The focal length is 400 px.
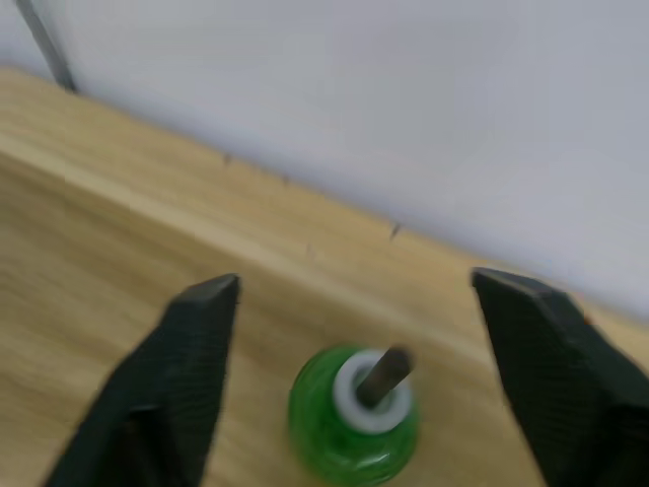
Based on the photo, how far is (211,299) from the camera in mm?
81

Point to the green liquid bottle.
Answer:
[353,416]

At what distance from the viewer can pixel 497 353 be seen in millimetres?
90

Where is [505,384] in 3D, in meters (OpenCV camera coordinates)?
(0.039, 0.030, 0.085)

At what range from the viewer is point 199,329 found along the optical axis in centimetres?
7.2

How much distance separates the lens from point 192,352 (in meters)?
0.068

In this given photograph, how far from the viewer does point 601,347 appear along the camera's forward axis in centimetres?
6.7

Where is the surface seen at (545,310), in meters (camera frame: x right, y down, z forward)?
(0.041, 0.013, 0.073)

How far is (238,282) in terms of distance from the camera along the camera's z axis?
10.4cm

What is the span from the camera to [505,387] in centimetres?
8.5

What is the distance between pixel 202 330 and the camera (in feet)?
0.240
